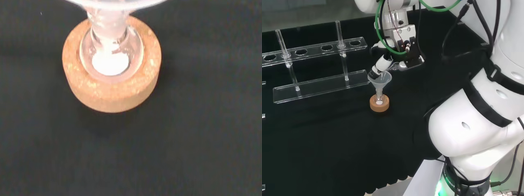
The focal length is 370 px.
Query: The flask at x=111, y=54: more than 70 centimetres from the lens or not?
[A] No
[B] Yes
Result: A
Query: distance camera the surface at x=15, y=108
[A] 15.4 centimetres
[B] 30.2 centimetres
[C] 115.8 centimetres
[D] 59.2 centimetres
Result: B
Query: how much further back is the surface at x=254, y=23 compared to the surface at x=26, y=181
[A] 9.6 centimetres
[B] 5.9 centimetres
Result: B
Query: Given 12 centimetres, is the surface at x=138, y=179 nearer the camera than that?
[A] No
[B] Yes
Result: A
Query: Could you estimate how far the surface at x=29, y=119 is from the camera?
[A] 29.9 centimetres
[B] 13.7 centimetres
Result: A
